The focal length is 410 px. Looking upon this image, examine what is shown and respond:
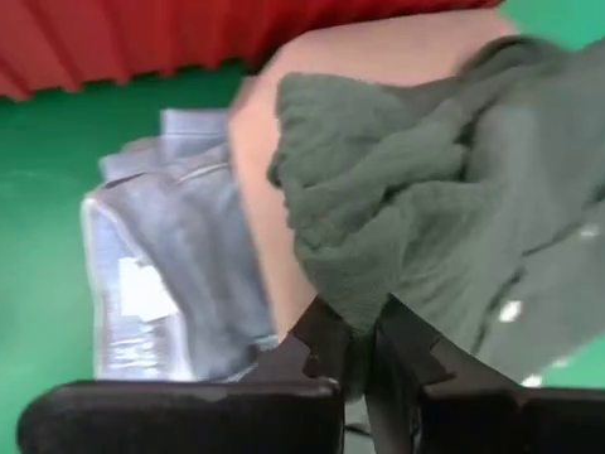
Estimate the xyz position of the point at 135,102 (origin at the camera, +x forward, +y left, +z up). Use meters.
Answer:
(0.301, 0.123, 0.092)

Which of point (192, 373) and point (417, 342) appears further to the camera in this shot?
point (192, 373)

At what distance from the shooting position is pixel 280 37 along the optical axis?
28.6 cm

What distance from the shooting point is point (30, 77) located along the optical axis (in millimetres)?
250

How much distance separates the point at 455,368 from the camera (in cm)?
6.2

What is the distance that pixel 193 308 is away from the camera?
218 millimetres

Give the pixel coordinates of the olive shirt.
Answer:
(449, 252)

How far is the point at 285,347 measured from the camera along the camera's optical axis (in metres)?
0.069

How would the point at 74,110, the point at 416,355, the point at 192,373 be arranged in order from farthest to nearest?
the point at 74,110, the point at 192,373, the point at 416,355

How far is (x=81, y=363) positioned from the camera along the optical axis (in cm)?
27.7

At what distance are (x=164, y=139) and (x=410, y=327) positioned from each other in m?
0.220

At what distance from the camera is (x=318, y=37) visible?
249 millimetres

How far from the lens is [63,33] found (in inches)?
8.37

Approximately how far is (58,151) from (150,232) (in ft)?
0.394

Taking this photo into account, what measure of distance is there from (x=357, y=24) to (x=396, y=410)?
25.9 cm

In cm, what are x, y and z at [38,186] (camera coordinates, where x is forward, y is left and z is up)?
(28.0, 18.3, 2.8)

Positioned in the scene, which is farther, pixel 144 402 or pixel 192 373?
pixel 192 373

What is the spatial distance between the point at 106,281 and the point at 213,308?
7.1 cm
